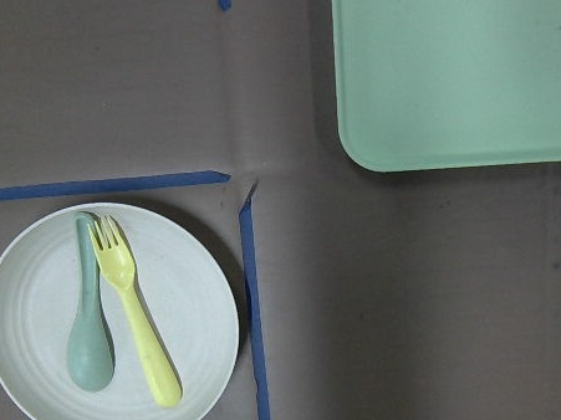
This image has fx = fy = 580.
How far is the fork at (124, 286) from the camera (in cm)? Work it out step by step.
Actual span ≈ 16.0 cm
Endpoints: (100, 220), (170, 405)
Apparent span = sqrt((170 - 100)^2 + (405 - 220)^2) = 198 px
Depth = focal length * actual span / apparent span = 580 * 16.0 / 198 = 46.9 cm
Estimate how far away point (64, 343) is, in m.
0.474
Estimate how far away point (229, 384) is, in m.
0.480
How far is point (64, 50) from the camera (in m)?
0.433
